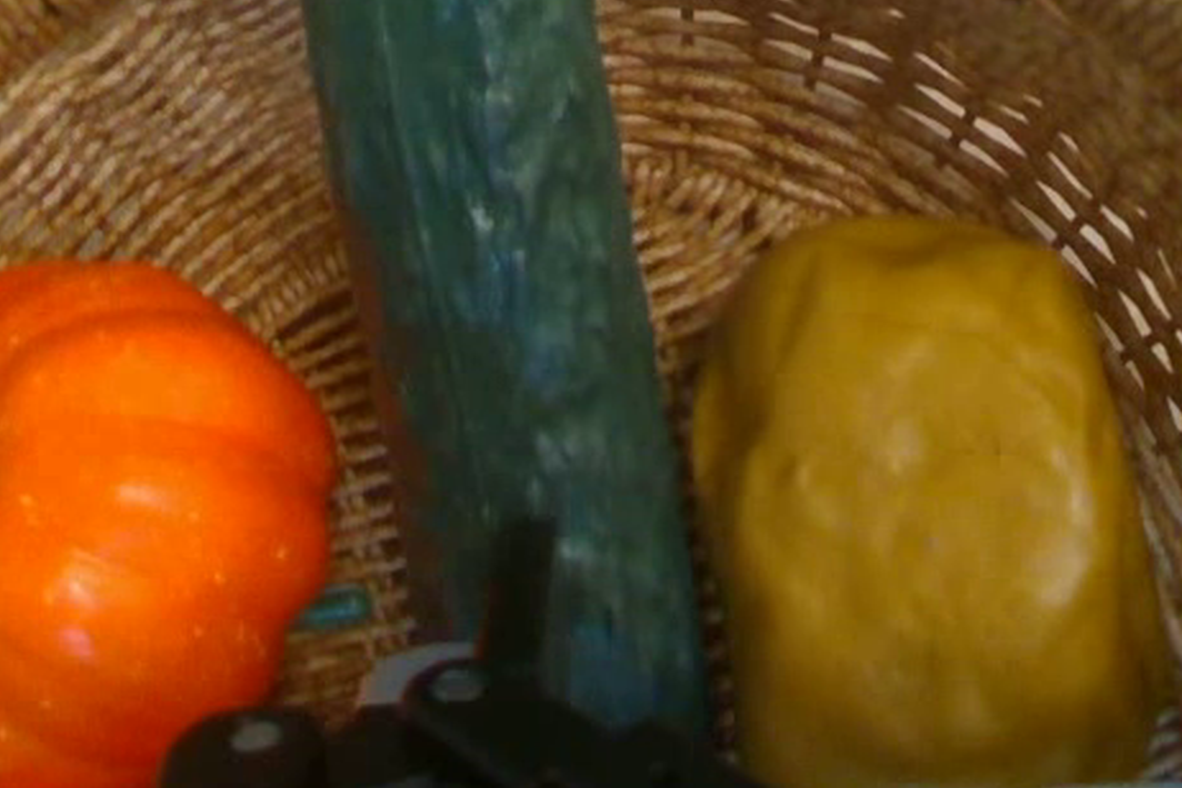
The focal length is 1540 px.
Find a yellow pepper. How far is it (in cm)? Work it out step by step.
Location: (919, 497)
Edge pixels: (706, 549), (1134, 474)
Apparent span = √((1134 - 706)² + (549 - 474)²) = 435 px
True span ≈ 5.5 cm
Depth = focal length · true span / apparent span = 1540 · 5.5 / 435 = 19.5 cm
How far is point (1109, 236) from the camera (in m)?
0.223
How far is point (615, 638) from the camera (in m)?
0.190
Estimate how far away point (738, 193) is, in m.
0.261
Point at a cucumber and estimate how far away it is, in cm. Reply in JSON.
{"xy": [497, 228], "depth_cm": 18.5}
